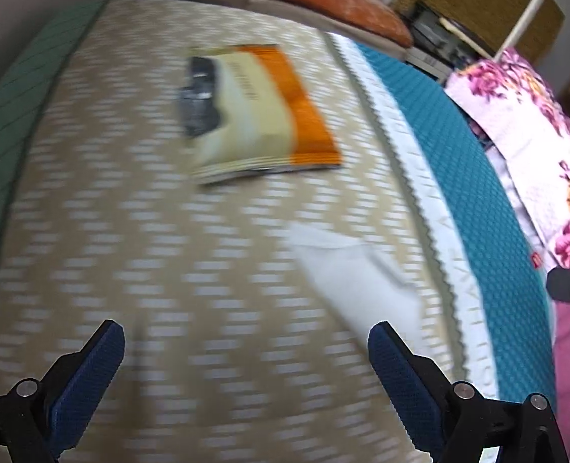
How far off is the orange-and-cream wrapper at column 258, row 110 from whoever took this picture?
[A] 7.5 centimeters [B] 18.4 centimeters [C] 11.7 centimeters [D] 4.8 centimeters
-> [B]
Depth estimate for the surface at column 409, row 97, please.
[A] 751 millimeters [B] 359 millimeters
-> [B]
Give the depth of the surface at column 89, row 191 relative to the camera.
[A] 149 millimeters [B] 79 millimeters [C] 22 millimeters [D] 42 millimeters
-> [A]
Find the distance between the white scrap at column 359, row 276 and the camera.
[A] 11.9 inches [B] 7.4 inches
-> [B]
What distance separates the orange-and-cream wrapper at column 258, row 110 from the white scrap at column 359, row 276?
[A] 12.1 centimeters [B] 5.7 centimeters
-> [A]
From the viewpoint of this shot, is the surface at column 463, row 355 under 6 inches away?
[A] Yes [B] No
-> [B]
